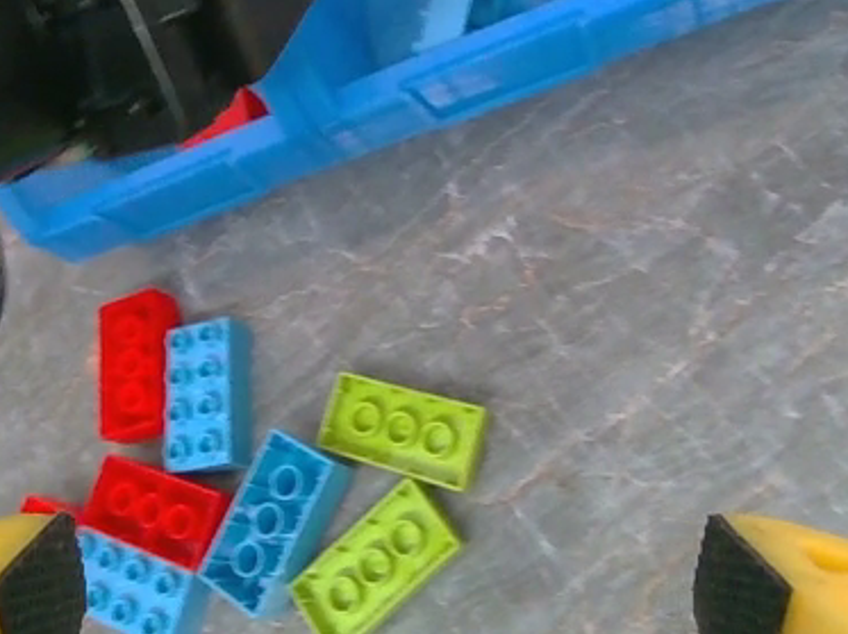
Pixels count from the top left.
An instruction says 'move ___ from the studded light blue brick located at (292,491) to reach the lime green brick located at (424,435)' in the camera's view. Which word would make it wrong, right or left?
=> left
Does moving the lime green lego located at (403,541) a short way to the left in the image take it farther from the red lego located at (135,326)?
=> no
If the column index for the red lego located at (135,326) were accidentally copied from the studded light blue brick located at (292,491), would it be too small or too large, with columns numbered left to right?
=> too large
